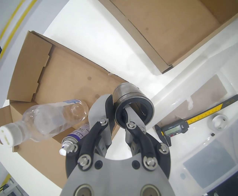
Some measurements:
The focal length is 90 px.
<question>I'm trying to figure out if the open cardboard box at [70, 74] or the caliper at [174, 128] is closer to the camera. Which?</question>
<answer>Should be the caliper.</answer>
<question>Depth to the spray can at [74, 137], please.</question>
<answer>18.7 cm, roughly.</answer>
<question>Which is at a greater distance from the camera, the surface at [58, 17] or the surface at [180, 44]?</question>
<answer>The surface at [58, 17] is further away.</answer>
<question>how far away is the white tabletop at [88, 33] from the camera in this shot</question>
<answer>24.8 cm, roughly.</answer>
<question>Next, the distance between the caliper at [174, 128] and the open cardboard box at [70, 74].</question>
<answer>Best guess: 33.0 cm.</answer>
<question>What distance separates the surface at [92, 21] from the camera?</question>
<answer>Roughly 24.2 cm from the viewpoint.</answer>
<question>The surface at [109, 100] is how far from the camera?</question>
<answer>That's 11.6 cm.</answer>
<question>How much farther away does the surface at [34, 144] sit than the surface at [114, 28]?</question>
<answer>Around 3.9 cm, I think.</answer>
